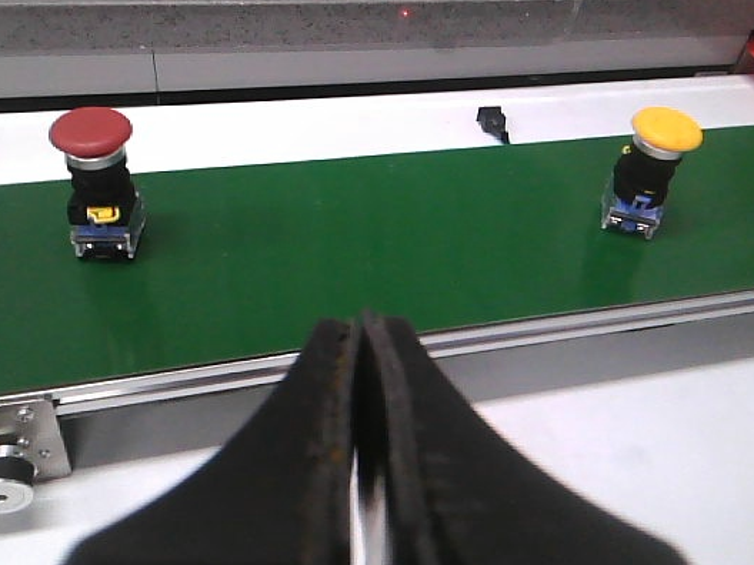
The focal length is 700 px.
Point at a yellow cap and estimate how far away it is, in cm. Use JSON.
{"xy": [667, 129], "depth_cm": 38.8}
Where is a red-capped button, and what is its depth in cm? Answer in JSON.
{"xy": [87, 131], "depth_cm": 33.3}
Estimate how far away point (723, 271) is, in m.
0.41
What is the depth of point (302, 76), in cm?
63.2
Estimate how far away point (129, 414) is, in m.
0.39
